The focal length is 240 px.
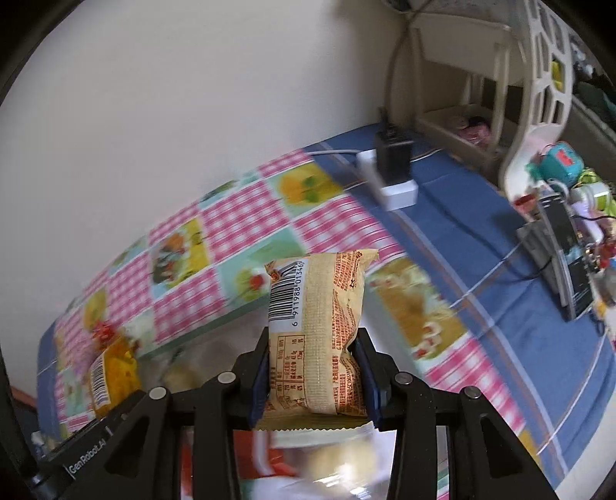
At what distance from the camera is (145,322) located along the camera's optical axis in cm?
28.7

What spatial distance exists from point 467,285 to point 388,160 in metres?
0.171

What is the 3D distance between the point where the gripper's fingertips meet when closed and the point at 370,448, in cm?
10.7

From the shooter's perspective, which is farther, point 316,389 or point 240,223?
point 240,223

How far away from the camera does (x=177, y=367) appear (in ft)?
0.707

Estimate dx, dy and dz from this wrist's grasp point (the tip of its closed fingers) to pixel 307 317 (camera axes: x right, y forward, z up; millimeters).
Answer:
(-3, -29, 17)

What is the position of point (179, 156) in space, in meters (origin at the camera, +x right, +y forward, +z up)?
(-0.230, 0.329, 0.197)

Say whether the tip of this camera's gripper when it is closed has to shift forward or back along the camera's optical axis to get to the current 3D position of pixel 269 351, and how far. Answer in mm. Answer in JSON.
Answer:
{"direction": "back", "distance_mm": 31}

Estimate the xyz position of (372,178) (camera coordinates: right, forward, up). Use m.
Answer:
(0.087, 0.314, 0.132)

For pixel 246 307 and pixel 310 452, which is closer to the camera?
pixel 310 452

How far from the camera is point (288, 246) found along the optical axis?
30.2 centimetres

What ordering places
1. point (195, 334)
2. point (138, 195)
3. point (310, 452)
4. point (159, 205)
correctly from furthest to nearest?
point (159, 205)
point (138, 195)
point (195, 334)
point (310, 452)

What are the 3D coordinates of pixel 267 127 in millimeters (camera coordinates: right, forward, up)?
(-81, 369, 259)

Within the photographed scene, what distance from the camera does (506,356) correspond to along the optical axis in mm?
170

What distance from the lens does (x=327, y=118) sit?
1.322ft

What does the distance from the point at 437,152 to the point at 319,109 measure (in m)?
0.239

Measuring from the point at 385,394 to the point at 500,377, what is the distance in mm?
198

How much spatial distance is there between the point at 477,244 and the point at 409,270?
0.351 ft

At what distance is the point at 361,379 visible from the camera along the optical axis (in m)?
0.087

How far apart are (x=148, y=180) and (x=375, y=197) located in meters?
0.387

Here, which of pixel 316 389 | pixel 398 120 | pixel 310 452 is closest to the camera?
pixel 316 389

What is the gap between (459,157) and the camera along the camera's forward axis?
34.3 centimetres

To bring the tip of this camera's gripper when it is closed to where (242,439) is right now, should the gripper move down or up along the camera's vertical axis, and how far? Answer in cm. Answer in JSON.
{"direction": "down", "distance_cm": 10.6}

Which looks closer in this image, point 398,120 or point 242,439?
point 242,439

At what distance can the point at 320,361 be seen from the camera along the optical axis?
0.290 ft

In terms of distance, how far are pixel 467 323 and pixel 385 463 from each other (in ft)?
0.523

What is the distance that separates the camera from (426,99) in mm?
414
